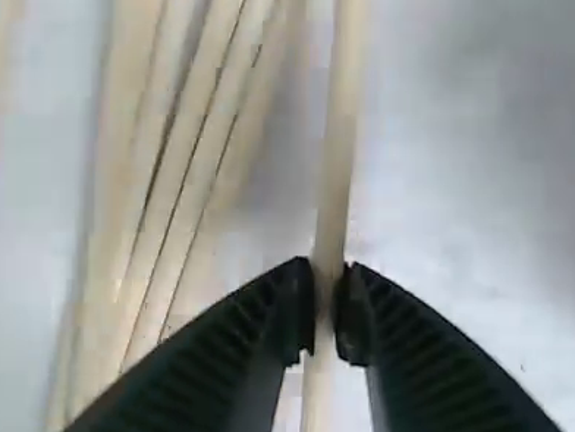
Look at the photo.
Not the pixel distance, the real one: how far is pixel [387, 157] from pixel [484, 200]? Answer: Roughly 24 mm.
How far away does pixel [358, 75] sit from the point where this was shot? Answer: Close to 146 mm.
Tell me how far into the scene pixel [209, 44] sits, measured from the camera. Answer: Around 147 mm.
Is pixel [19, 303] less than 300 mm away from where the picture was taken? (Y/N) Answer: Y
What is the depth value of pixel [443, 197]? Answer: It's 151 mm away.
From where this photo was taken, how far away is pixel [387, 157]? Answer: 150 mm.
